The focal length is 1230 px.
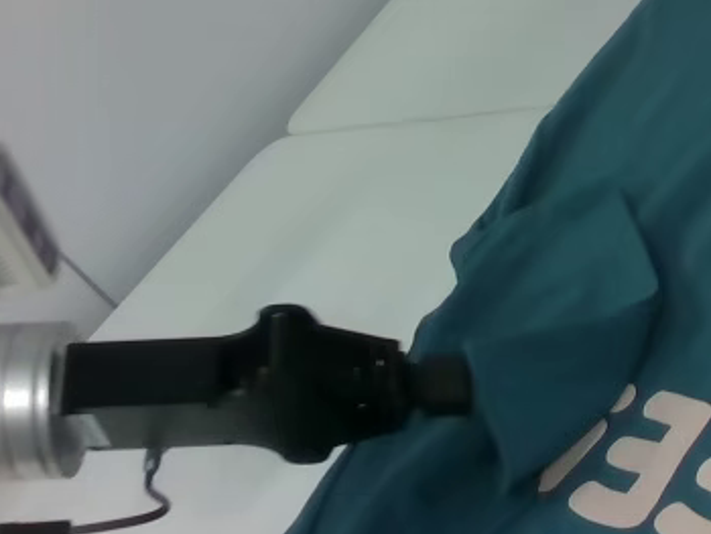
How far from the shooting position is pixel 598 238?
0.525 metres

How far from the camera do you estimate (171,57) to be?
946 mm

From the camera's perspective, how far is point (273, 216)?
0.826 meters

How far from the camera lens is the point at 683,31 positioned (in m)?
0.616

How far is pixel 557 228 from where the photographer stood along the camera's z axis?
0.558 metres

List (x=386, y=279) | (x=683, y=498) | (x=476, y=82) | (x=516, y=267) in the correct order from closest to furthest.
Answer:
1. (x=683, y=498)
2. (x=516, y=267)
3. (x=386, y=279)
4. (x=476, y=82)

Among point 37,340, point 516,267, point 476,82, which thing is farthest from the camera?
point 476,82

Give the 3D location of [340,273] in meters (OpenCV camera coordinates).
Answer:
(-0.009, 0.003, 0.691)

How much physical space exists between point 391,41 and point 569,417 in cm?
53.3

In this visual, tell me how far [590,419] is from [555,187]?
0.570 feet

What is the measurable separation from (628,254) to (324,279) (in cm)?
23.9

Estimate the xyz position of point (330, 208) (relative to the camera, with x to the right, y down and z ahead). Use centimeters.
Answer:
(-1.6, -3.7, 77.2)

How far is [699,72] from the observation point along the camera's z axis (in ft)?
1.894

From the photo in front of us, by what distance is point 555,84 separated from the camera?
2.235 ft

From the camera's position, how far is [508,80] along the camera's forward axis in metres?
0.728

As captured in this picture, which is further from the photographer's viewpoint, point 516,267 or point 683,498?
point 516,267

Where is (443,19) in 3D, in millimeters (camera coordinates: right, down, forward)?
(64, -180, 884)

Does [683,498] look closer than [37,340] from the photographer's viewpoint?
Yes

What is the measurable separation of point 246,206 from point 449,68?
0.180 metres

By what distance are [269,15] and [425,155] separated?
12.11 inches

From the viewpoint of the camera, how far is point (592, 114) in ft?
2.032

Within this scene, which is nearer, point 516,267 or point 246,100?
point 516,267

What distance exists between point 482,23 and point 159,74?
0.263 metres
